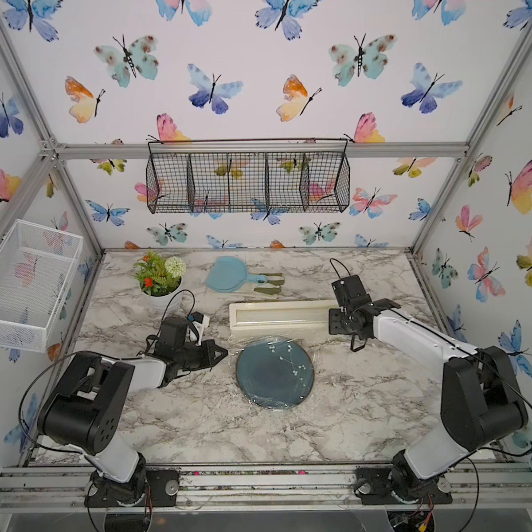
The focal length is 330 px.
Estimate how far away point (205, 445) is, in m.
0.816
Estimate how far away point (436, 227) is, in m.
1.156
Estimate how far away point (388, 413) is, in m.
0.863
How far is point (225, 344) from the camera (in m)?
0.991
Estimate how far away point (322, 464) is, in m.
0.802
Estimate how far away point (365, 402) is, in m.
0.881
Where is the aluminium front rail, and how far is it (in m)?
(516, 487), 0.762 m
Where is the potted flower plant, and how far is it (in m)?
(160, 279), 0.904 m
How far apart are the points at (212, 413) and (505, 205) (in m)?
0.916
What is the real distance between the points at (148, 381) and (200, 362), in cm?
21.0
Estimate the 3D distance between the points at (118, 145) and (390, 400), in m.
1.029
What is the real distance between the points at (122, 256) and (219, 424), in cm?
69.7
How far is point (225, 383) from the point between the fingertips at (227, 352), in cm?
8.3
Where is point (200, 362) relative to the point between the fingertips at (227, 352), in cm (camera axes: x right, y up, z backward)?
-6.4, -0.6, 9.1
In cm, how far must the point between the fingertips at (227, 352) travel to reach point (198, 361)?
11.7
